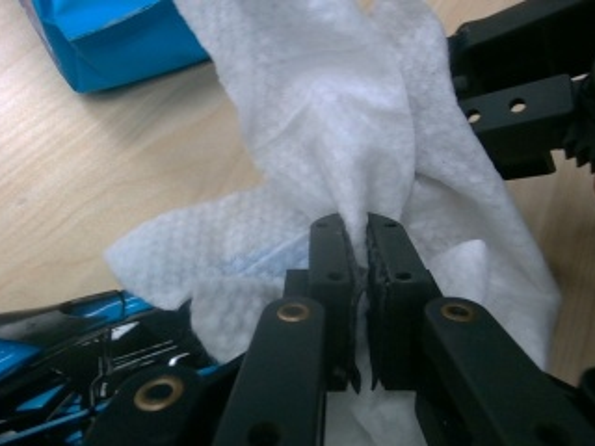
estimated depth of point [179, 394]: 6cm
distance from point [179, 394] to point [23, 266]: 11cm
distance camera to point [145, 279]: 10cm
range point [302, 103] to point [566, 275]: 11cm
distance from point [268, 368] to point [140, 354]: 5cm
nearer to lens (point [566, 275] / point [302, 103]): point [302, 103]
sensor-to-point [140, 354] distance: 9cm
